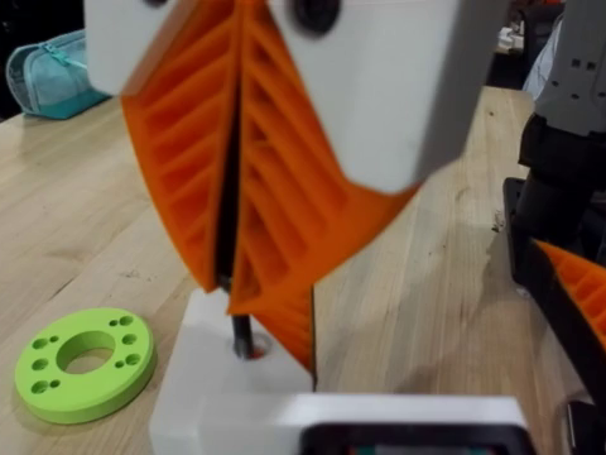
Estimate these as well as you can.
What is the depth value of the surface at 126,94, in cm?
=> about 12.6 cm
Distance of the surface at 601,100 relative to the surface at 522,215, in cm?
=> about 12.9 cm
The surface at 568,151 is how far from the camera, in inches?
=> about 15.8 in
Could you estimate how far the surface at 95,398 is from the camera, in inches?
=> about 11.6 in
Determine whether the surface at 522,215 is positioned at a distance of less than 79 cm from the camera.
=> yes
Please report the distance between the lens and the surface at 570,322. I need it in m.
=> about 0.188 m
